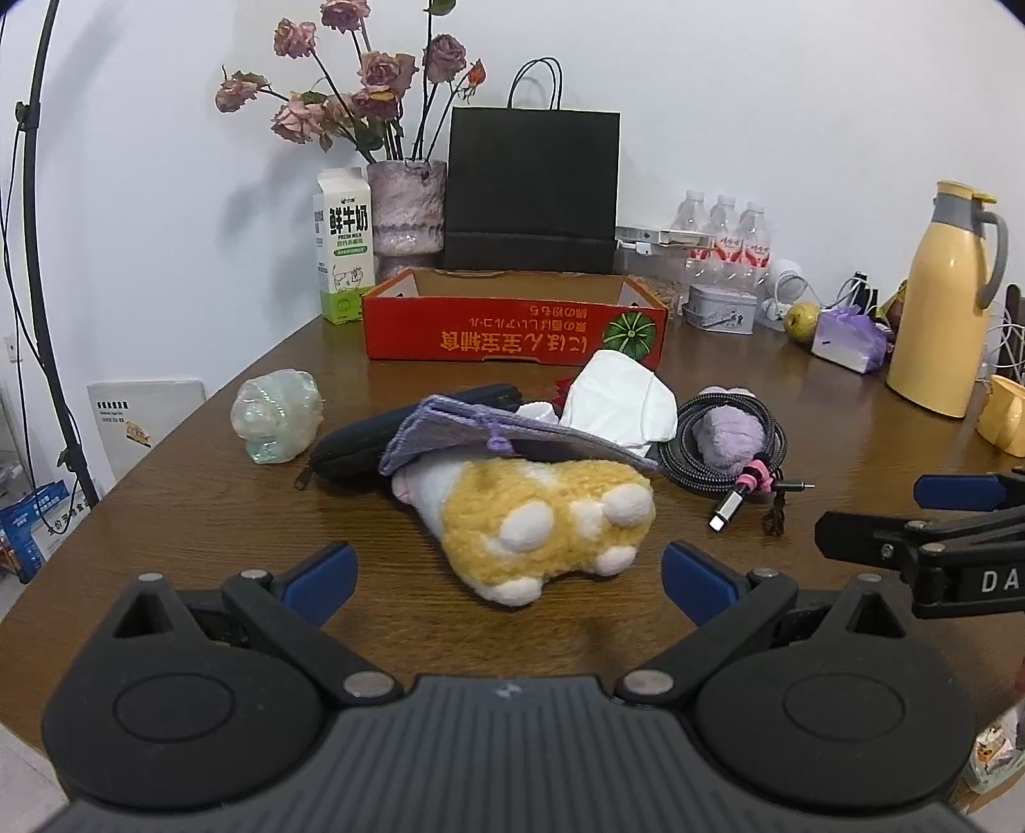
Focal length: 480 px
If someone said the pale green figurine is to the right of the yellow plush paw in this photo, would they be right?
no
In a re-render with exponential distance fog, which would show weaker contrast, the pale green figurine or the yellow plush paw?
the pale green figurine
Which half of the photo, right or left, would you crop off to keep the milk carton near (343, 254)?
right
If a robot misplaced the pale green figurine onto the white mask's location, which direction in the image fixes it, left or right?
left
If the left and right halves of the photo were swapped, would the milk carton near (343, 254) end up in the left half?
no
